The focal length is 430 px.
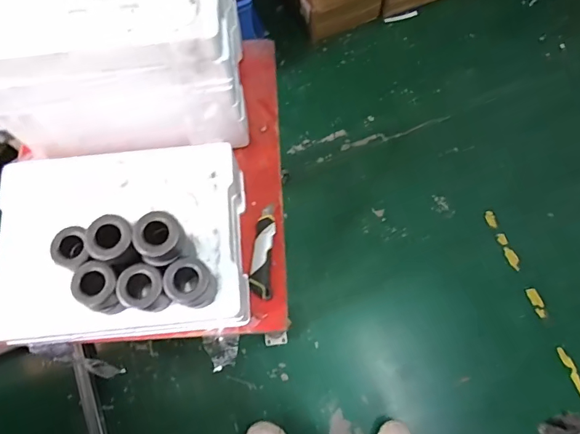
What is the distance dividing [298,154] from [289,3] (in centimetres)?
64.9

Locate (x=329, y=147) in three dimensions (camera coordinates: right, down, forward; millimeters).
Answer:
(145, -257, 1589)

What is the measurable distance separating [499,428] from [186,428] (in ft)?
3.03

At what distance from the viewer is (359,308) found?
1399 millimetres

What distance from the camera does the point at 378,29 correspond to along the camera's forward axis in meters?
1.77

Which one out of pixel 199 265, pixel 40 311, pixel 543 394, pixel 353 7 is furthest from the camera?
pixel 353 7

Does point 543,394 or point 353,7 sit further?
point 353,7

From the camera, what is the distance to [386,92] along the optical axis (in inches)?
63.98

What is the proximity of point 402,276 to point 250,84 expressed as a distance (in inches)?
33.57

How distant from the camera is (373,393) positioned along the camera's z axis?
1.32 meters

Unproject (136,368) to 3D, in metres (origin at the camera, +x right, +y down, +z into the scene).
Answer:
(-0.468, 0.464, 1.313)

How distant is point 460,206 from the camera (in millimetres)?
1454

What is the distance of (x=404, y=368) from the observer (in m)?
1.35

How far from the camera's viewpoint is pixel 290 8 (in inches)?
68.75

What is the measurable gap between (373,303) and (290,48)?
1.15 meters

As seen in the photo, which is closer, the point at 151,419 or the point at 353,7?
the point at 151,419

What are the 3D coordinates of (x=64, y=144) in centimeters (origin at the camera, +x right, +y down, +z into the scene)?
(-37.7, -12.0, 71.7)

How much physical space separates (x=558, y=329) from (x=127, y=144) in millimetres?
1343

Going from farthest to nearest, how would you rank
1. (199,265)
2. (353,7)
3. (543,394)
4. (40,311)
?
(353,7), (543,394), (40,311), (199,265)

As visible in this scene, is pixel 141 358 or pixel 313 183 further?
pixel 313 183

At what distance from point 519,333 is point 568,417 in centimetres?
77.2

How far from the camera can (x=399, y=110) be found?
1.62 meters

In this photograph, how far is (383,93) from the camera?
1621mm
